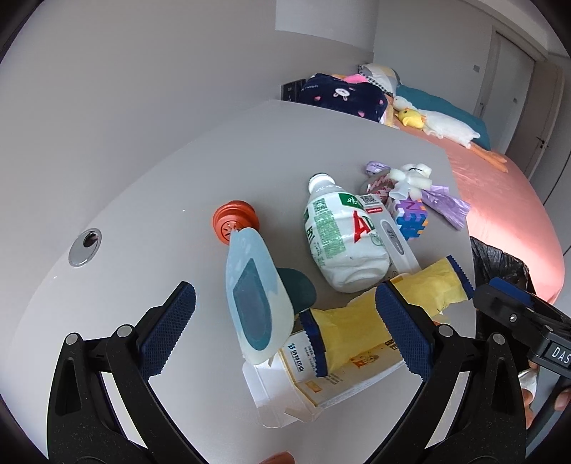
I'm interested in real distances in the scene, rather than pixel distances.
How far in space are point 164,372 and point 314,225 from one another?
0.621 ft

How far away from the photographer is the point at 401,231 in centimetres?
21.7

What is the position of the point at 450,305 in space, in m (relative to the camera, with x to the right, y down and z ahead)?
(0.172, 0.081, 0.174)

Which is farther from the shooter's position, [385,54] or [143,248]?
[385,54]

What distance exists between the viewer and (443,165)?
1.211 feet

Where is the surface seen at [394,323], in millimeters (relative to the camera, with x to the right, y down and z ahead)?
(48, 42, 83)

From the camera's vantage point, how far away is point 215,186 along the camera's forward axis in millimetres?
281

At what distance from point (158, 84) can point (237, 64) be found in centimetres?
20.4

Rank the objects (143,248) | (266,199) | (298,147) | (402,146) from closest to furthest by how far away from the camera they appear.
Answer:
(143,248)
(266,199)
(298,147)
(402,146)

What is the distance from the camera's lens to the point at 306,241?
0.743 feet

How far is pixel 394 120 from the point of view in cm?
128.1

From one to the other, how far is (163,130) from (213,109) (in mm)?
128

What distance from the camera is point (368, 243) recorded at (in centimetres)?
17.6

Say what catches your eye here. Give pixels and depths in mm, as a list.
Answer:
- opened white carton (314, 378): 118 mm
- pale blue pouch (252, 296): 141 mm
- crushed white bottle (339, 236): 187 mm
- yellow wrapper (360, 327): 125 mm
- orange cap (234, 223): 192 mm

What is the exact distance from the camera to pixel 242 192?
0.899 feet

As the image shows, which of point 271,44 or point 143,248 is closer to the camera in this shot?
point 143,248

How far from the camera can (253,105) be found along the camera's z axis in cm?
49.1

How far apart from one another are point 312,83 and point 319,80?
0.097 feet
